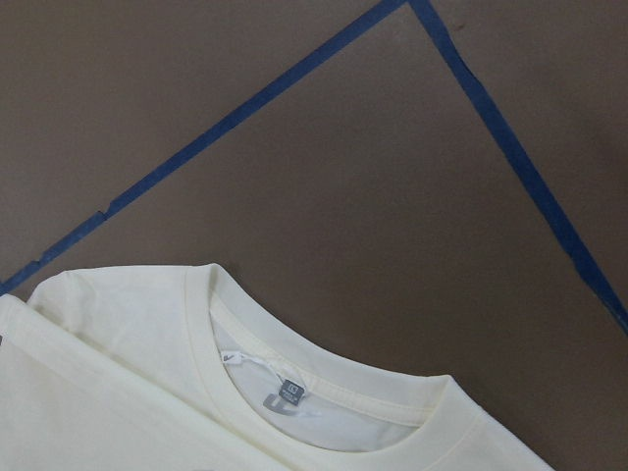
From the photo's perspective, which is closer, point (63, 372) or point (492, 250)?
point (492, 250)

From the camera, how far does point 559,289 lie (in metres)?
0.24

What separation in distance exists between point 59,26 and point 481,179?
0.34 metres

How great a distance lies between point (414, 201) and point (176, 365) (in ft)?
0.65

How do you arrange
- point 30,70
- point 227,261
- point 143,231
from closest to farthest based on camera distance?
point 227,261
point 143,231
point 30,70

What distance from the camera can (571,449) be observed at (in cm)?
23.8

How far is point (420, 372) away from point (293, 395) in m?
0.08

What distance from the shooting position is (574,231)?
0.24m

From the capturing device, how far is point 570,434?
0.24 meters

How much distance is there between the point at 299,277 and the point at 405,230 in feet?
0.24

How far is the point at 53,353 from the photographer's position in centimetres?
34.8

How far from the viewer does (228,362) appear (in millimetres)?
302

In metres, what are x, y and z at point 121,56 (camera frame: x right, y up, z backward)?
(-0.145, 0.133, -0.339)

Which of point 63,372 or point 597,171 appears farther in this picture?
point 63,372

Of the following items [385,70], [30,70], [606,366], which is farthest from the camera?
[30,70]

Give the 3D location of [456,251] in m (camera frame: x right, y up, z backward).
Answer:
(0.081, -0.010, -0.259)

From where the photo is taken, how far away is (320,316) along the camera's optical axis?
284 mm

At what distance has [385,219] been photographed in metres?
0.27

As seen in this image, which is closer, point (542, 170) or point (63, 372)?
point (542, 170)

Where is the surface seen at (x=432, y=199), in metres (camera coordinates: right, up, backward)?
(0.068, 0.020, -0.264)

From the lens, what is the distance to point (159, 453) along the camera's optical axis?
31.7 cm

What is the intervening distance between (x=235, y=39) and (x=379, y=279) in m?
0.19

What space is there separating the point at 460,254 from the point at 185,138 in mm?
199
